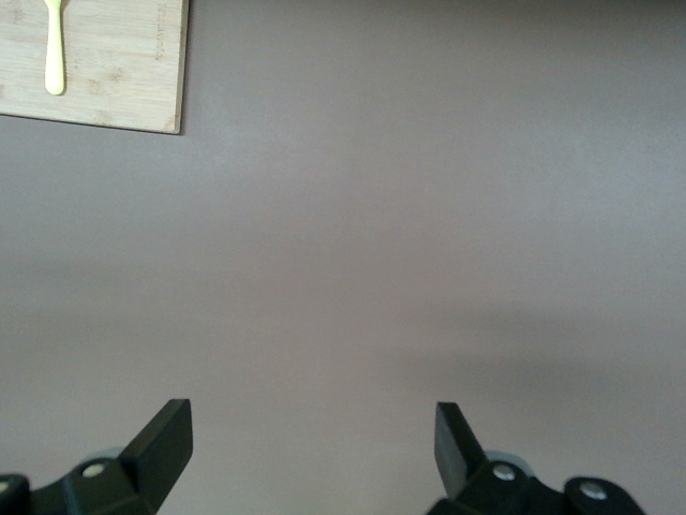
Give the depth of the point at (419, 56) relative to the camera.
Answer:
About 53.0 centimetres
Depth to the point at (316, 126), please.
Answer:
About 54.7 centimetres
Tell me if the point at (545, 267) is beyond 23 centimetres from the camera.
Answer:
Yes
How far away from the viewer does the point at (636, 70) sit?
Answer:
About 52.2 centimetres
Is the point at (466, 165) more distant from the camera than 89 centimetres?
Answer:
No
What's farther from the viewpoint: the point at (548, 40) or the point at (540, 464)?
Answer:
The point at (540, 464)
